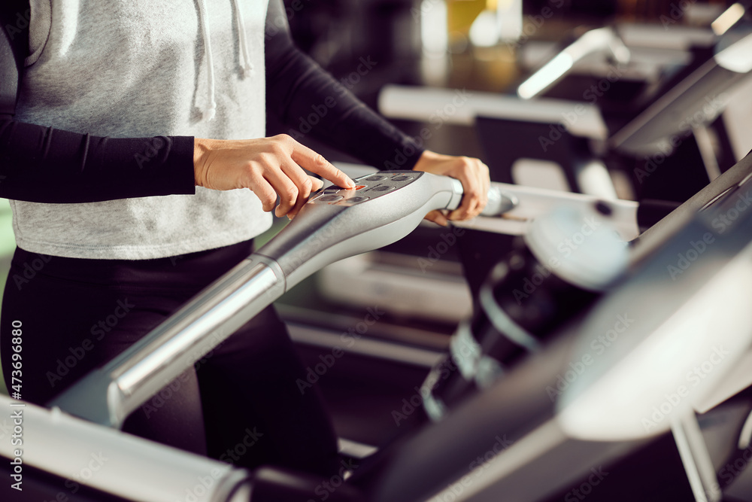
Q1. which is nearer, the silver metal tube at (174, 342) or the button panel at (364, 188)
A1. the silver metal tube

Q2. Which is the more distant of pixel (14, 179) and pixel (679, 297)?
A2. pixel (14, 179)

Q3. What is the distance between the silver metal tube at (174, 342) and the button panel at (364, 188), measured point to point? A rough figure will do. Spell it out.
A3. three hundred five millimetres

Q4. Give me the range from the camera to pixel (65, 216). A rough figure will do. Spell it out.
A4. one thousand two hundred twenty-one millimetres

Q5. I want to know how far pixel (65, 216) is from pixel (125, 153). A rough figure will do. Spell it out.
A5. one hundred seventy millimetres

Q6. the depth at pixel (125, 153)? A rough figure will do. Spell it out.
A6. one thousand ninety-nine millimetres

